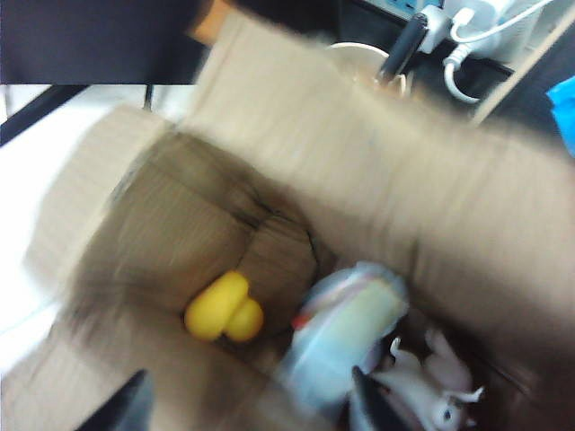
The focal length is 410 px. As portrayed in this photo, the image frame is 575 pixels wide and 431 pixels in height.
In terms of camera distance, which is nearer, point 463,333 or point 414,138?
point 414,138

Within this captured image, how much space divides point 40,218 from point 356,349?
0.17 meters

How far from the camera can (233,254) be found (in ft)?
0.90

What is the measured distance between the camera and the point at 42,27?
0.30 metres

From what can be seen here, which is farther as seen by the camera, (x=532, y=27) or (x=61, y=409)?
(x=532, y=27)

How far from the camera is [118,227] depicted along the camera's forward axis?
0.631ft

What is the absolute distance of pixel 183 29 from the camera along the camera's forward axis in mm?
289

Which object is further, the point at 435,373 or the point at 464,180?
the point at 435,373

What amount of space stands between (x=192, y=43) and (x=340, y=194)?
205mm

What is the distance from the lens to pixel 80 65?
13.24 inches

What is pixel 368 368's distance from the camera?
8.42 inches

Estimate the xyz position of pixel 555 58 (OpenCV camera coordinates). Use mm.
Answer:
(139, -82, 216)

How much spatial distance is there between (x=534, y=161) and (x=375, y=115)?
5.9 centimetres

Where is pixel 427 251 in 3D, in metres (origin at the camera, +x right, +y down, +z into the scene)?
(0.050, 0.014, 0.151)

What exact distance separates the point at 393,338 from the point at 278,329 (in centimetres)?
7.5

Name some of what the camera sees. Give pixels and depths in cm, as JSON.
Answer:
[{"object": "yellow toy", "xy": [225, 308], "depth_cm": 24.2}, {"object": "doll", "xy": [416, 383], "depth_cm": 19.8}, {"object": "box", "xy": [359, 180], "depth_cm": 15.7}]

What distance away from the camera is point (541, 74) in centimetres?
21.3

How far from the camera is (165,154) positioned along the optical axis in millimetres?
192
